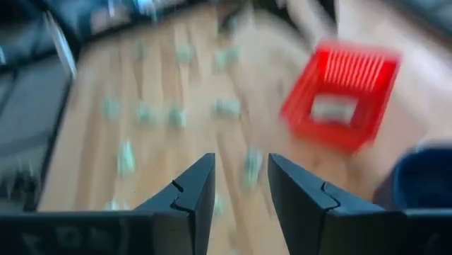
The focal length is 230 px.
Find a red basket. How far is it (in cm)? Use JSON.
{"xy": [349, 74], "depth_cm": 36.2}
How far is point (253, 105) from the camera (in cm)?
39.4
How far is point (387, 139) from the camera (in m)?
0.306
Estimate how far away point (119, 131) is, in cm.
43.2
